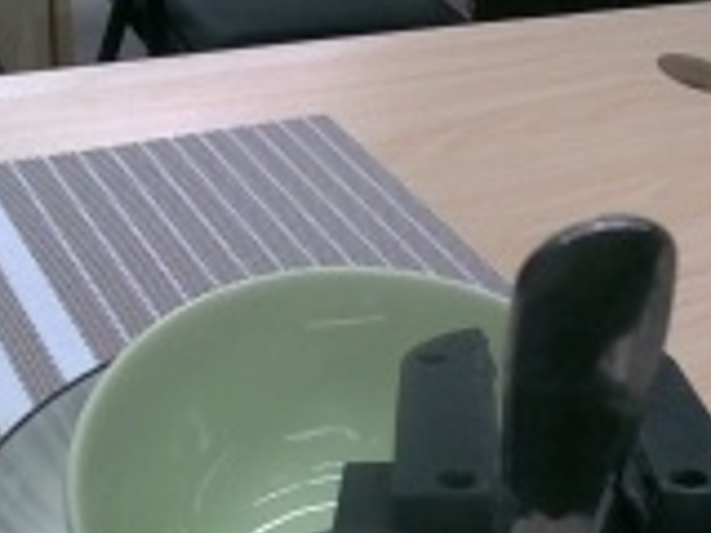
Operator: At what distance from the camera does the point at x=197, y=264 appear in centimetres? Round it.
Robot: 35
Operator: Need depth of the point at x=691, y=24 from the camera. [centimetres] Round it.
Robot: 63
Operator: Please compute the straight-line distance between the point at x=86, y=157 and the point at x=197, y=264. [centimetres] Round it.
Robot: 8
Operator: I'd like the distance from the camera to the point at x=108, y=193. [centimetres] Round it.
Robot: 38
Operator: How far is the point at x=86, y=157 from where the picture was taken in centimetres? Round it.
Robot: 39
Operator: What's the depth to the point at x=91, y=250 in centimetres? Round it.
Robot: 35
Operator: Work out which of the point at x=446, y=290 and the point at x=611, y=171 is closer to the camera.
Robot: point at x=446, y=290
